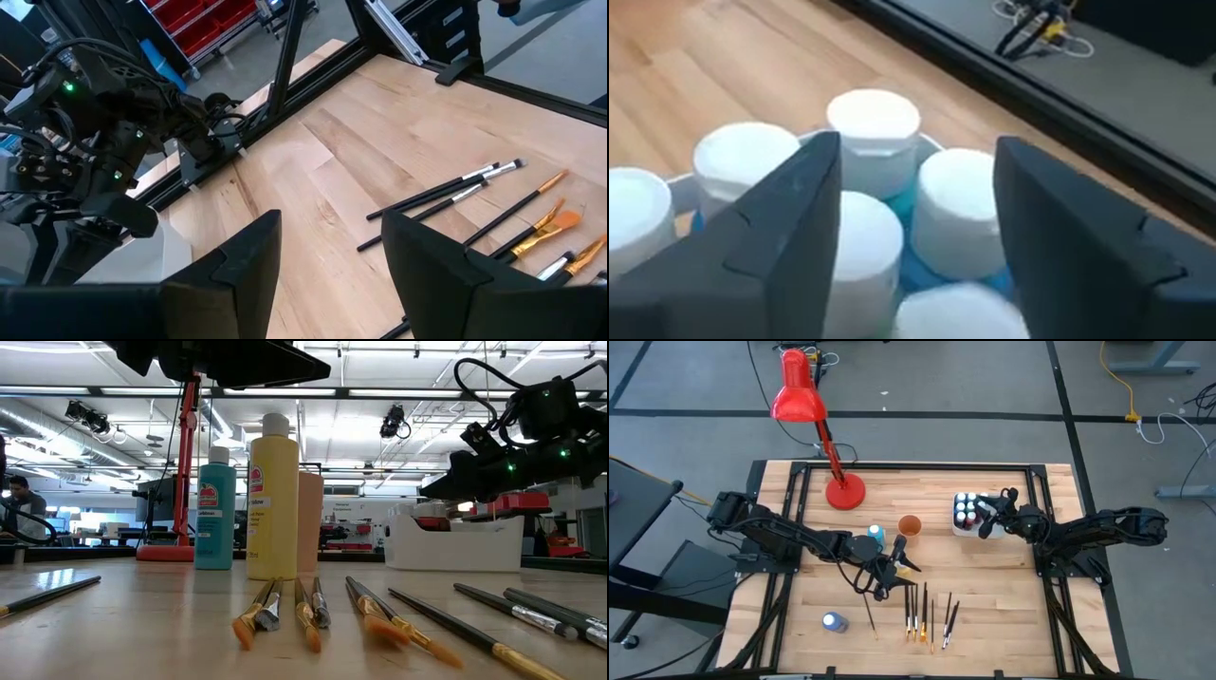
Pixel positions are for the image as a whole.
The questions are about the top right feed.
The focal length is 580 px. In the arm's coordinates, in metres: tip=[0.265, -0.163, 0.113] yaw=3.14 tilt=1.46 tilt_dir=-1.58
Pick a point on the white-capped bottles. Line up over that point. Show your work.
White-capped bottles: pixel (876, 125)
Spot straight below the gripper: (917, 281)
Error right in the picture ~ -0.009 m
Error up in the picture ~ 0.047 m
Picture right, in the arm's axes = (cos(yaw), sin(yaw)) = (cos(3.14), sin(3.14)) = (-1.000, 0.002)
Picture up, in the arm's axes = (-sin(yaw), cos(yaw)) = (-0.002, -1.000)
Move = error right * picture right + error up * picture up = -0.009 * (-1.000, 0.002) + 0.047 * (-0.002, -1.000) = (0.009, -0.047) m
Goal = tip + move = (0.265, -0.163) + (0.009, -0.047) = (0.274, -0.210) m
Distance to move = sqrt(0.009**2 + (-0.047)**2) = 0.048 m
Lined up already (within 0.02 m)? 0.048 >= 0.02, so no
